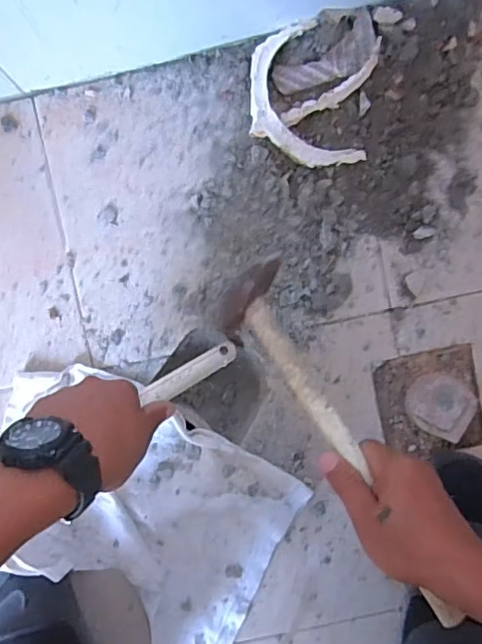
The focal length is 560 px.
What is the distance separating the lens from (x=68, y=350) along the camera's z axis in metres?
0.558

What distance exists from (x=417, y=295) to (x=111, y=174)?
32.4cm

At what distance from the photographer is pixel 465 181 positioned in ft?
1.843

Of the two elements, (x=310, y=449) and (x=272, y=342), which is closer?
(x=272, y=342)

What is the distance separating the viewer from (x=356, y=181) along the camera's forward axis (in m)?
0.549

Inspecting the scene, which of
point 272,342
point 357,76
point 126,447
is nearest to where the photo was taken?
point 126,447

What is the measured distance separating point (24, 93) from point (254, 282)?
1.018ft

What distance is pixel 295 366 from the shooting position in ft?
1.504

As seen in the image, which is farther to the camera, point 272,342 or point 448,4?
point 448,4

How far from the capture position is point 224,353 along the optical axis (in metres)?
0.554

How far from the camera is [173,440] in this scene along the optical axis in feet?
1.840

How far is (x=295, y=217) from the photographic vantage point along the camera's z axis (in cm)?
55.3

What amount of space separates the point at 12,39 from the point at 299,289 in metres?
0.323

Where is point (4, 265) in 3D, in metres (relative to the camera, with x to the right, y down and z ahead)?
(-0.233, -0.055, 0.560)

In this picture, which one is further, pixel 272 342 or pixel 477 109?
pixel 477 109

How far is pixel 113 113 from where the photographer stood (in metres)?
0.558

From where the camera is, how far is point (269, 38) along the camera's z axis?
0.545m

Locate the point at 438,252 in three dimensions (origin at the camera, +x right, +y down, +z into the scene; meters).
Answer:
(0.196, -0.068, 0.563)

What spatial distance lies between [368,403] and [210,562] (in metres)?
0.224

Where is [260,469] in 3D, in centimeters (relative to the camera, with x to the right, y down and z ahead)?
(2.0, 14.5, 54.8)

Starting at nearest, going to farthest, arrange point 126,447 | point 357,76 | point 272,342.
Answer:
1. point 126,447
2. point 272,342
3. point 357,76

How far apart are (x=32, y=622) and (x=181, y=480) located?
18.2cm

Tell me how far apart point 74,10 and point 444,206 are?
0.371 metres
